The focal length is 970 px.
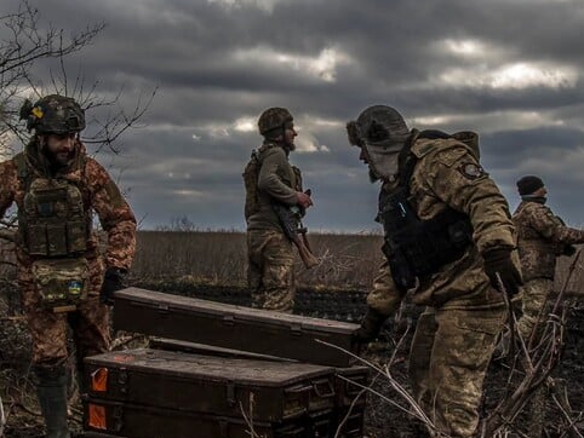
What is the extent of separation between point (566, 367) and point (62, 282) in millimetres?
6846

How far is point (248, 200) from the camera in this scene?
9569 mm

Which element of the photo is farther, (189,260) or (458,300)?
(189,260)

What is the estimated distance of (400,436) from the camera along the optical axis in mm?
6872

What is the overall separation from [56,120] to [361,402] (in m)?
2.54

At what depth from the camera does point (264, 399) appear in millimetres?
5022

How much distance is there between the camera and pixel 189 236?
28.9 metres

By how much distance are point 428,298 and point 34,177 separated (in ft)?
8.56

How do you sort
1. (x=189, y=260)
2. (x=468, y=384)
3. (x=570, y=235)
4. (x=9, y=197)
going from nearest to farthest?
(x=468, y=384) → (x=9, y=197) → (x=570, y=235) → (x=189, y=260)

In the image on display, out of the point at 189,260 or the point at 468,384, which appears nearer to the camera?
the point at 468,384

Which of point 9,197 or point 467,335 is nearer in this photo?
point 467,335

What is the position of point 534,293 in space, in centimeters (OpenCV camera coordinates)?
(234, 72, 928)

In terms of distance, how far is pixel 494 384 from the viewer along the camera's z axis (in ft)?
32.1

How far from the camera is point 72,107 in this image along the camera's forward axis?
20.2 ft

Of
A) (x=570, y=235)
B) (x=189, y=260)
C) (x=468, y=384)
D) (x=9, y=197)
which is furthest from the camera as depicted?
(x=189, y=260)

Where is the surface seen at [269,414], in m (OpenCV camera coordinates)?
(-0.11, 1.01, 5.01)

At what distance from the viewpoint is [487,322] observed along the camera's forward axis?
5.22 meters

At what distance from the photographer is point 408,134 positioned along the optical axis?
561cm

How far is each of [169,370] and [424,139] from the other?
1919mm

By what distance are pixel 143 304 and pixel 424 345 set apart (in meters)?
1.70

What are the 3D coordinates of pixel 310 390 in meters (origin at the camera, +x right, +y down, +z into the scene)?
(0.10, 0.93, 5.25)

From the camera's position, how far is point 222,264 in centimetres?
2468

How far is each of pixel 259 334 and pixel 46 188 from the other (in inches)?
64.3
